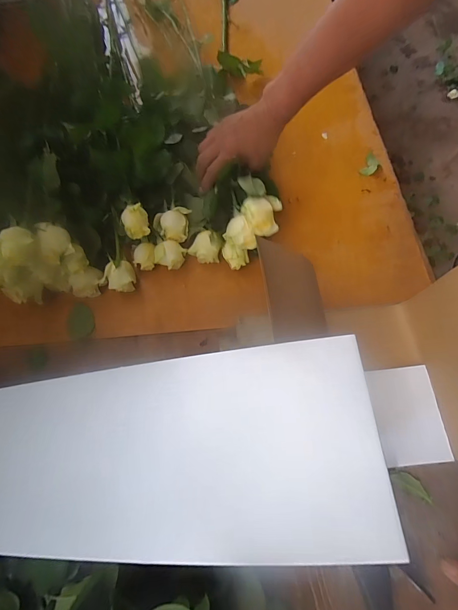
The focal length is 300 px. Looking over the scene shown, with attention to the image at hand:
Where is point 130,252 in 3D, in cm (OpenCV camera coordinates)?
(-16.3, -8.7, 50.5)

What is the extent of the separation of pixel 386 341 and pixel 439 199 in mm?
1396

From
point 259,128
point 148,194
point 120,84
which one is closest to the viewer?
point 259,128

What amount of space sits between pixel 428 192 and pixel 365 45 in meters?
1.397

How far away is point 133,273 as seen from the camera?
470mm

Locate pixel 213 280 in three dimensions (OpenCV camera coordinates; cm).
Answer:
(-2.5, -3.9, 49.1)

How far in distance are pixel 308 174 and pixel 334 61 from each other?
20.3 centimetres

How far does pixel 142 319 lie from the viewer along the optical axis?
472mm

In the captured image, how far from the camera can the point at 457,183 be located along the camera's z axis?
145.5 cm

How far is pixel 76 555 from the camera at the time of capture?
200 millimetres

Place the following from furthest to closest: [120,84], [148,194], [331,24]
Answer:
[120,84] → [148,194] → [331,24]

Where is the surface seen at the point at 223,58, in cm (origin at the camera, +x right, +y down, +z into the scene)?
(-1.0, -48.1, 59.6)

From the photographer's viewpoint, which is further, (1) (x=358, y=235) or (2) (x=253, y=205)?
(1) (x=358, y=235)

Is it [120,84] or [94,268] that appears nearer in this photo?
[94,268]

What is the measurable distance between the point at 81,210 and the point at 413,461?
0.566 metres

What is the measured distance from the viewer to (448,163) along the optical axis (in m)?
1.467

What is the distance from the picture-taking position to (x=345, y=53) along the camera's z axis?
370mm

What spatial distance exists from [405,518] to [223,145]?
562 millimetres

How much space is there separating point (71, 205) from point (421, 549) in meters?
0.645

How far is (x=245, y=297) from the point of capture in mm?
478

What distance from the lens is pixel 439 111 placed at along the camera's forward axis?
160.5 cm

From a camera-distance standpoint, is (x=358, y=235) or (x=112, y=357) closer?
(x=112, y=357)

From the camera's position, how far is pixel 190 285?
1.601ft
